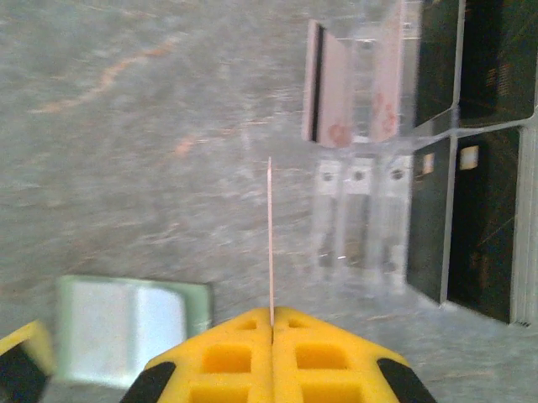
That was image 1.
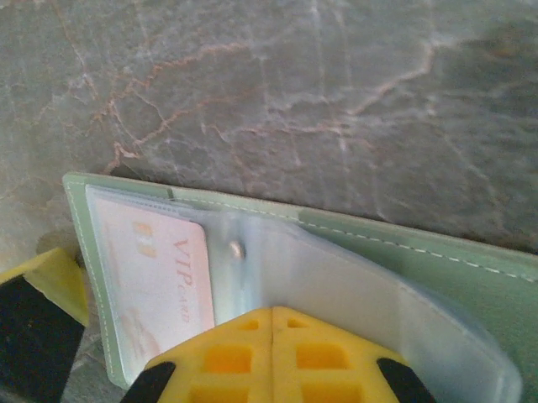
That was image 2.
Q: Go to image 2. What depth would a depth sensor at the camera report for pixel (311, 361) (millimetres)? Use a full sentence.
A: The distance between the lens and pixel (311, 361) is 72 mm.
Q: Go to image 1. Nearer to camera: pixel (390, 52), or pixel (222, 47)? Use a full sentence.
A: Of pixel (390, 52) and pixel (222, 47), nearest the camera position is pixel (390, 52).
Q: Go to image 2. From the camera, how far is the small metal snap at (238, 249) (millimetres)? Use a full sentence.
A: Seen from the camera, the small metal snap at (238, 249) lies at a depth of 95 mm.
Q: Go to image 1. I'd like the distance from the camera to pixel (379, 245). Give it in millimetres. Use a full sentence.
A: From the lens, pixel (379, 245) is about 259 mm away.
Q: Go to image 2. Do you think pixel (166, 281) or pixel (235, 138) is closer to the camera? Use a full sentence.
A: Measured from the camera, the closer of pixel (166, 281) and pixel (235, 138) is pixel (235, 138).
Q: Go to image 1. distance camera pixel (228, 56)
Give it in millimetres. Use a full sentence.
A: Pixel (228, 56) is at a depth of 296 mm.
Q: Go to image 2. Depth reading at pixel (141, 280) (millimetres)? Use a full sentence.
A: Judging by eye, pixel (141, 280) is 125 mm from the camera.
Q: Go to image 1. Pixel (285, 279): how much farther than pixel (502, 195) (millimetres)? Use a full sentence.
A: Seen from the camera, pixel (285, 279) lies further off than pixel (502, 195) by about 131 mm.
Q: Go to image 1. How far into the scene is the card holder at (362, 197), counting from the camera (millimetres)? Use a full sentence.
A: The depth of the card holder at (362, 197) is 263 mm.
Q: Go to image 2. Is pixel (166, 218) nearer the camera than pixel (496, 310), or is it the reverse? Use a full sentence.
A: Of pixel (166, 218) and pixel (496, 310), the lower depth value goes to pixel (496, 310).
